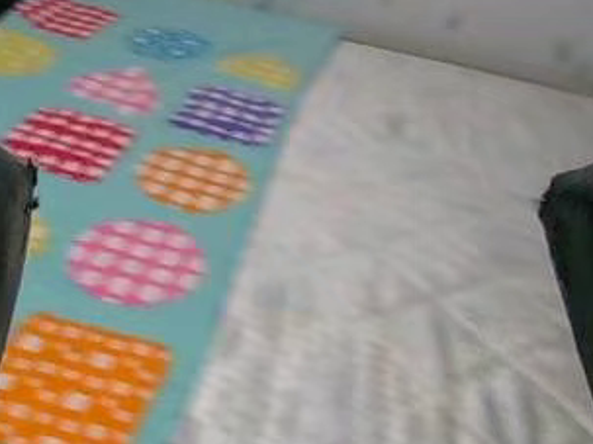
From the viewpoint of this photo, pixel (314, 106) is 105.1 centimetres away.
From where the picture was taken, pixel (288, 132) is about 97.5 centimetres away.
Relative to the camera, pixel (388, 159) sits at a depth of 96.9 centimetres.
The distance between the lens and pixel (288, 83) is 109.0 centimetres.
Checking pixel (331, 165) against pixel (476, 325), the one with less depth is pixel (476, 325).
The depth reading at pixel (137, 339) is 64.2 centimetres.
